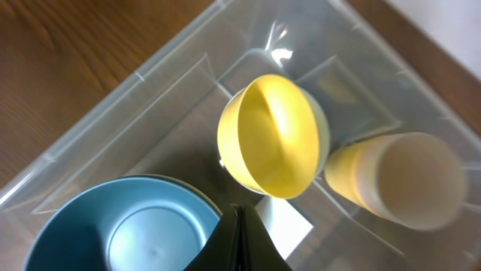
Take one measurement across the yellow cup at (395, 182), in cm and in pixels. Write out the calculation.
Actual size ≈ 7.4 cm
Opposite edges: (382, 217), (414, 132)
Apparent size = √((414 − 382)² + (217 − 132)²) = 91 px
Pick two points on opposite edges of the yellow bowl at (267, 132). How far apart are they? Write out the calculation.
Actual size ≈ 10.3 cm
Opposite edges: (217, 136), (318, 136)
Apparent size = 318 − 217 = 101 px
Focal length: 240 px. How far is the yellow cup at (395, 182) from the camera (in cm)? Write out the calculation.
Distance = focal length × actual size ÷ apparent size = 240 × 7.4 ÷ 91 = 19.5 cm
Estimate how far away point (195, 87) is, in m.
0.306
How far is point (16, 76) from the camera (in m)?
0.287
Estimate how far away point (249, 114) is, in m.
0.264
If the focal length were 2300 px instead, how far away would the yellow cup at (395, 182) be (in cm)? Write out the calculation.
Distance = focal length × actual size ÷ apparent size = 2300 × 7.4 ÷ 91 = 187.0 cm
